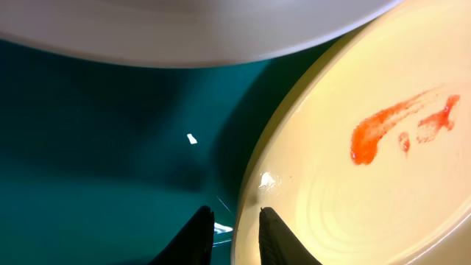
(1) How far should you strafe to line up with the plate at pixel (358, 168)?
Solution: right: 64 millimetres
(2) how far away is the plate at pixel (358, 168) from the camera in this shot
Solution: 123 millimetres
